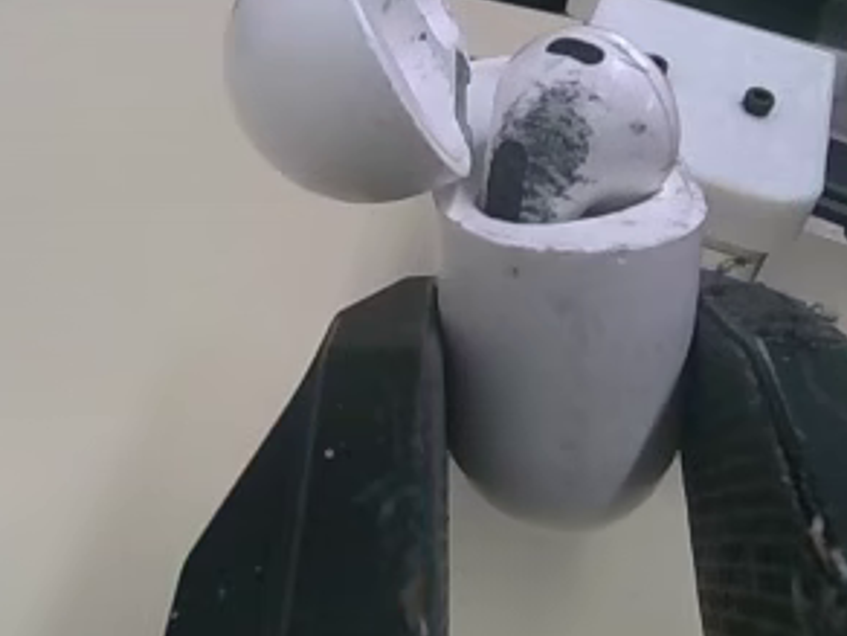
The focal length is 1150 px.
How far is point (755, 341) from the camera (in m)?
0.077
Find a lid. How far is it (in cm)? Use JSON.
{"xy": [340, 50], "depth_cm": 7.8}
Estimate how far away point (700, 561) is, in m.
0.081
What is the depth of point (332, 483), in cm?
6.7
